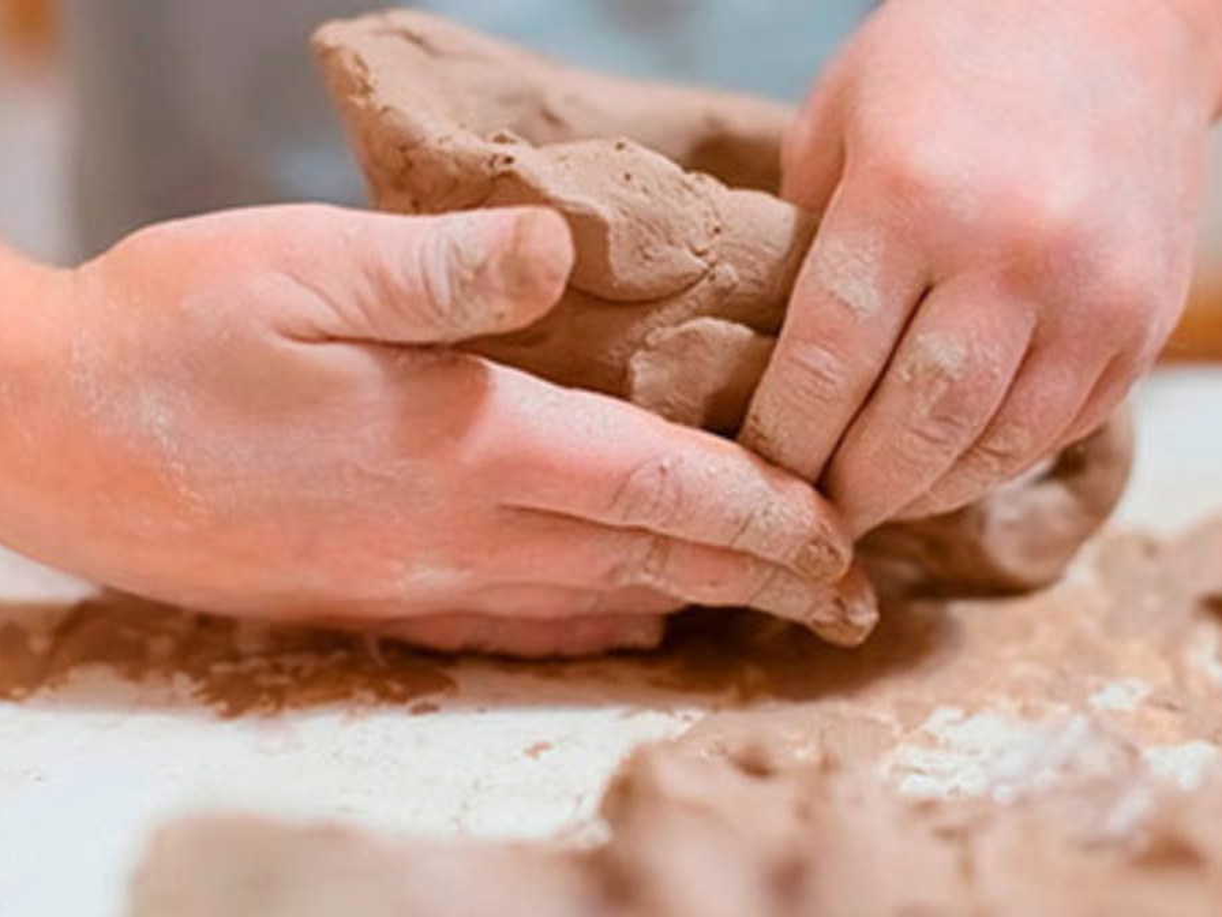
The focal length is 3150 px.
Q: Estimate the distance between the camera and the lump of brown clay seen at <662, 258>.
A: Around 20.1 inches
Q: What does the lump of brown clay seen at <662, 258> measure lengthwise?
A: Around 5.9 inches
